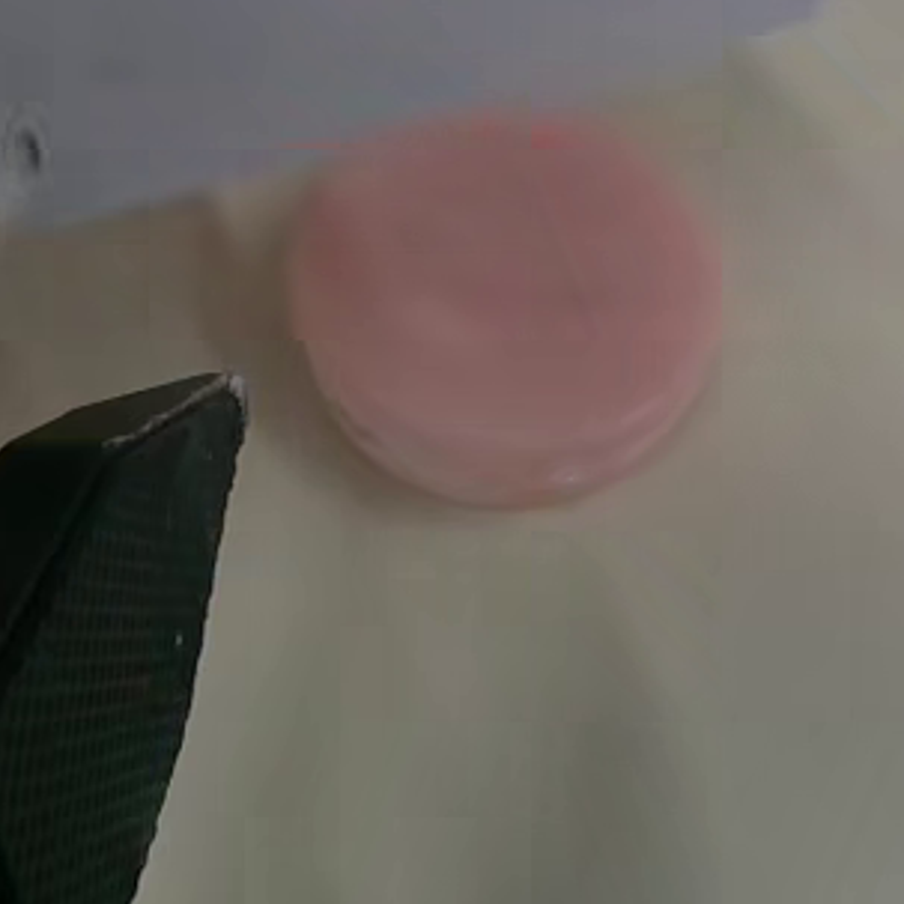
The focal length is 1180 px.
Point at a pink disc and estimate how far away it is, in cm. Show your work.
Location: (508, 299)
Endpoints: (293, 313), (717, 313)
Apparent size = 717 - 293 = 424 px
Real size ≈ 5.6 cm
Depth = focal length * real size / apparent size = 1180 * 5.6 / 424 = 15.6 cm
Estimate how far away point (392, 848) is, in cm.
11.6
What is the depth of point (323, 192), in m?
0.163
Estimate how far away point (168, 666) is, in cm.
8.0
